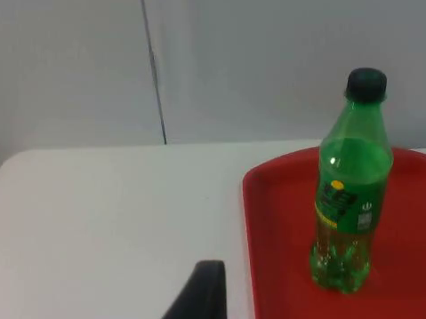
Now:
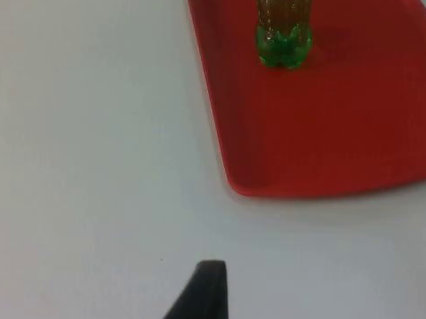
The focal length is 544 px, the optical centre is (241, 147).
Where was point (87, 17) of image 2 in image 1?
[142, 198]
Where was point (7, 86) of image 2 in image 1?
[52, 272]
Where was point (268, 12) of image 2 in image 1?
[327, 241]
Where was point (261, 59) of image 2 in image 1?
[314, 277]
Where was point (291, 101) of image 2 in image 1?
out of view
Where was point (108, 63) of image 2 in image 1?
[156, 257]
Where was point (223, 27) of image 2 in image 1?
[277, 230]
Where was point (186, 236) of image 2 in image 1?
out of view
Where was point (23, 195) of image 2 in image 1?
out of view
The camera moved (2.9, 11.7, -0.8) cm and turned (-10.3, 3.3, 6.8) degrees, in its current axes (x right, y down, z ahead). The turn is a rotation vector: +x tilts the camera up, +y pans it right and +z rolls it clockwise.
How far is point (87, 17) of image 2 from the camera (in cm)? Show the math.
In image 1: (142, 198)
Lens distortion: small
Corrected for the turn = (142, 198) rotated by (10.3, -3.3, -6.8) degrees = (111, 114)
Parallax in y = 114 - 17 = 97 px
Pixels from centre = 114 - 147 = -33 px
Depth = (focal length · move down - pixels from centre · move ahead) / parallax = (544 · 11.7 - (-33) · (-0.8)) / 97 = (6364.8 - 26.4) / 97 = 6338.4 / 97 = 65.3 cm
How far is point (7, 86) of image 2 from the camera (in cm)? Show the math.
In image 1: (52, 272)
Lens distortion: small
Corrected for the turn = (52, 272) rotated by (10.3, -3.3, -6.8) degrees = (32, 197)
Parallax in y = 197 - 86 = 111 px
Pixels from centre = 197 - 147 = 50 px
Depth = (focal length · move down - pixels from centre · move ahead) / parallax = (544 · 11.7 - 50 · (-0.8)) / 111 = (6364.8 - (-40)) / 111 = 6404.8 / 111 = 57.7 cm
